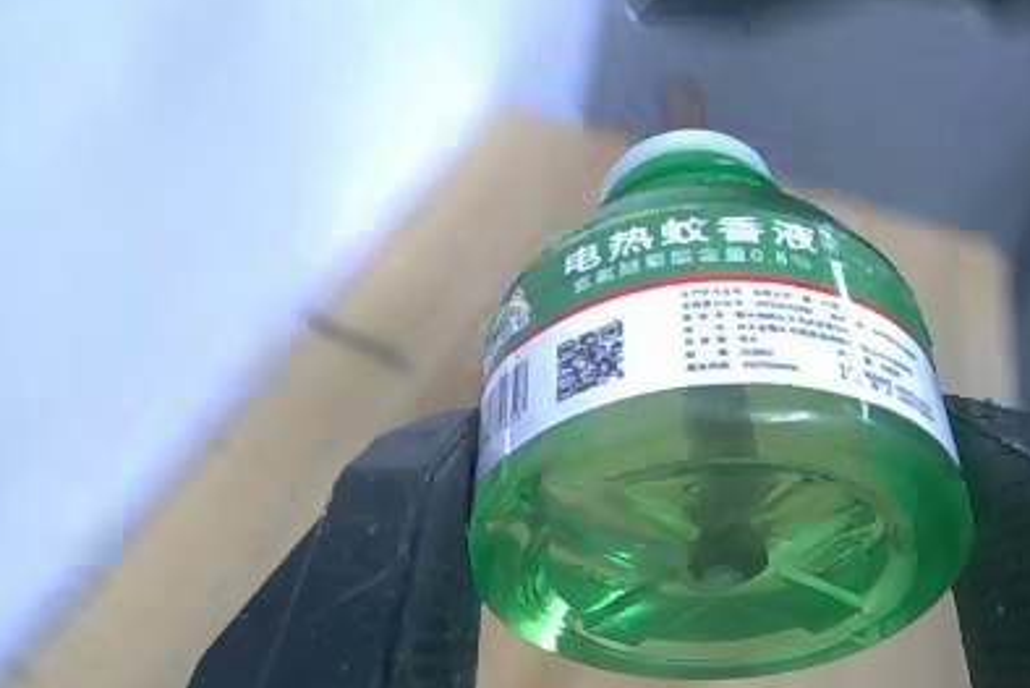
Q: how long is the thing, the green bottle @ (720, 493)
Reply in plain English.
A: close to 2.2 inches
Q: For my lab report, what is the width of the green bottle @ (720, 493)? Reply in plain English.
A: The green bottle @ (720, 493): about 1.5 inches.
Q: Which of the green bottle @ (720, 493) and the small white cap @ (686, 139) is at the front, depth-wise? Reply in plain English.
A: Should be the green bottle.
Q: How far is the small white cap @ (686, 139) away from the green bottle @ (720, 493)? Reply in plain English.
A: Looks like 1.9 inches.
